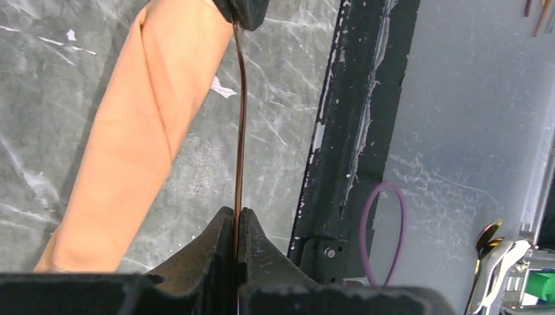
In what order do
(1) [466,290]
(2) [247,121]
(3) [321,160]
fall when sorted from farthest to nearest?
(1) [466,290], (3) [321,160], (2) [247,121]

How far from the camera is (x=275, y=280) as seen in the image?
74mm

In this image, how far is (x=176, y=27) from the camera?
0.281m

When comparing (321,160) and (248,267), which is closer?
(248,267)

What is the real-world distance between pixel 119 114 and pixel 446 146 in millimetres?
451

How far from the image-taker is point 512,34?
0.582 meters

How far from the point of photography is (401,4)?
17.63 inches

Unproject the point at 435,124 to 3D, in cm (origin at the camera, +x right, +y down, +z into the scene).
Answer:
(22.1, -4.6, 50.9)

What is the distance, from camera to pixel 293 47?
38.2 centimetres

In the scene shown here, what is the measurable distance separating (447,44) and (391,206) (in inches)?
9.39

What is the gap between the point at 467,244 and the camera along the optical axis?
0.586 metres

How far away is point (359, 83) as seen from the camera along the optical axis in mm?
430

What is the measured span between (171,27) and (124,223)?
0.546 ft

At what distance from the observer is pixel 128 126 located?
11.05 inches

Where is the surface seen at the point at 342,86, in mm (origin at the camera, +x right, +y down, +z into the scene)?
(76, -83, 419)

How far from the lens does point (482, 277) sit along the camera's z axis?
0.603 meters

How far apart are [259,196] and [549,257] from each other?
0.654 meters

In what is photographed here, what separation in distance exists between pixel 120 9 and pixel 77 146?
0.121 meters

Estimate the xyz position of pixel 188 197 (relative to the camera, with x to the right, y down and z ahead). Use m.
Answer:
(-0.088, 0.039, 0.338)

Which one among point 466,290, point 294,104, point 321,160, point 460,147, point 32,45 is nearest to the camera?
point 32,45

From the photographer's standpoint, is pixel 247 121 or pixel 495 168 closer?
pixel 247 121

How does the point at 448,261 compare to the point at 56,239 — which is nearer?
the point at 56,239
